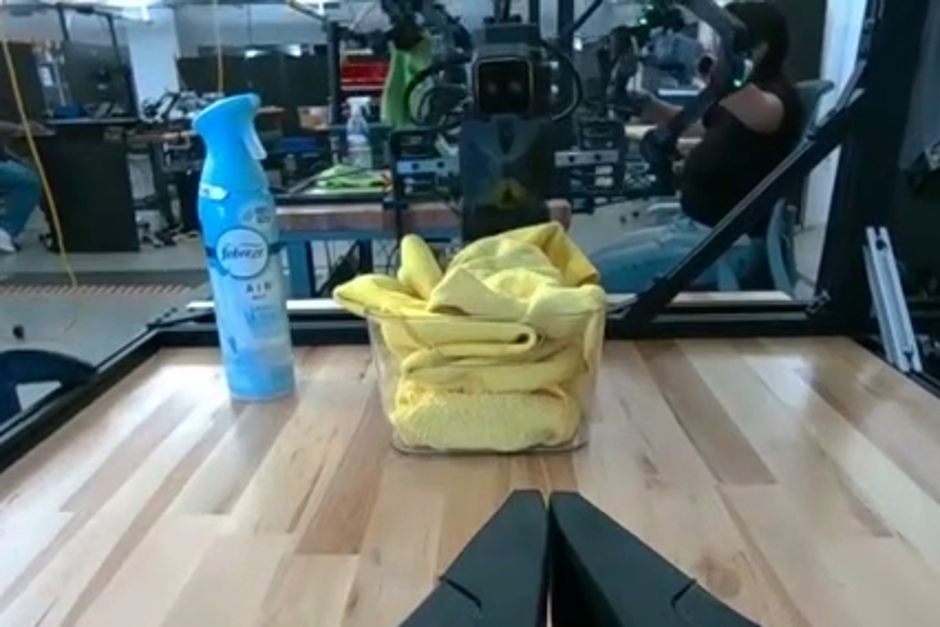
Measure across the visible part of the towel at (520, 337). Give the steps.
True span ≈ 16.1 cm
Edges: (375, 352), (601, 330)
Apparent span = √((601 - 375)² + (352 - 330)²) = 227 px
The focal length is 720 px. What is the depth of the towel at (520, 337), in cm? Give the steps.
Depth = focal length × true span / apparent span = 720 × 16.1 / 227 = 51.1 cm
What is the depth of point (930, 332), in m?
0.749
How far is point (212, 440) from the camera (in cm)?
55.3
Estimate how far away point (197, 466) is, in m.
0.515
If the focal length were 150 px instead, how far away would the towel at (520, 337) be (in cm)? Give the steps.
Depth = focal length × true span / apparent span = 150 × 16.1 / 227 = 10.6 cm
